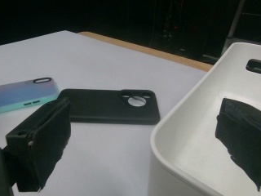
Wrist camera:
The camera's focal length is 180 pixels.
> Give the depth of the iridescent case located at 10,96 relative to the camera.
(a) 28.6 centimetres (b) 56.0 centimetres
a
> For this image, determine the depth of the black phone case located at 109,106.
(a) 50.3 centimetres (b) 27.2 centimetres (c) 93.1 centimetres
b
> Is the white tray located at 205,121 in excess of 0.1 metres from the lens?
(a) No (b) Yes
b
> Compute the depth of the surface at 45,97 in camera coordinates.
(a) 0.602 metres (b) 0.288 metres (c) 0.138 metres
b
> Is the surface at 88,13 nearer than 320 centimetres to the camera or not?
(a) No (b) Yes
b
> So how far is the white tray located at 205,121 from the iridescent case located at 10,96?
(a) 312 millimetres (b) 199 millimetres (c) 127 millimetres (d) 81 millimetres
a
